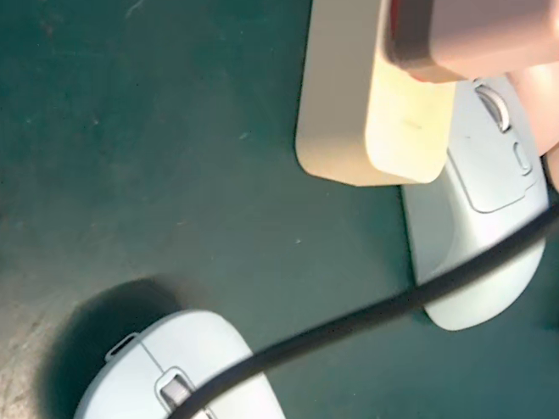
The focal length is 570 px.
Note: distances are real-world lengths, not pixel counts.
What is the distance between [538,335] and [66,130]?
293mm

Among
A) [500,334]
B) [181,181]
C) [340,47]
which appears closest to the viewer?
[181,181]

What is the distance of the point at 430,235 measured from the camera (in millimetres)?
247

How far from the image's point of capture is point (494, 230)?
239 millimetres

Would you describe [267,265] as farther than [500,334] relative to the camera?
No

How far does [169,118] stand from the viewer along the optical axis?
166 millimetres

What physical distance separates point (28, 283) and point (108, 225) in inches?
1.07

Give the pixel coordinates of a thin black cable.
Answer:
(389, 304)

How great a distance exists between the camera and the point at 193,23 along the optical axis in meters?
0.171

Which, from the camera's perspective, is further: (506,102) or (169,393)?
(506,102)

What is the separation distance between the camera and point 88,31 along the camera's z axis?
0.145 metres

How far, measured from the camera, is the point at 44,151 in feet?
0.452

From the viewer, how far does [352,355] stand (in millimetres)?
236

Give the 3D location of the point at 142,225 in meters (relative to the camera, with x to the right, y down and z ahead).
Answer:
(-0.040, 0.005, 0.161)

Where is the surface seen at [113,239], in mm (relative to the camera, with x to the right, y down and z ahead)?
(-47, 8, 154)

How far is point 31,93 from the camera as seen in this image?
13.5 cm

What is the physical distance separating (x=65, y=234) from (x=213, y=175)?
53mm

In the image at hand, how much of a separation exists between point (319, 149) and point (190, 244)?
55 mm
